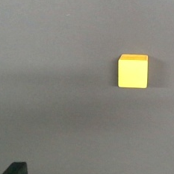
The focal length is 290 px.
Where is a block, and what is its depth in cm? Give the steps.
Location: (133, 71)
Endpoints: (133, 54), (133, 87)
Size in pixels = 87 − 54 = 33 px
True size ≈ 5.9 cm
Depth = focal length × true size ÷ size in pixels = 290 × 5.9 ÷ 33 = 51.8 cm
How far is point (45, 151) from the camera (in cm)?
61.5
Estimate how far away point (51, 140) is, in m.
0.608
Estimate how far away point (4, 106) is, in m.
0.599
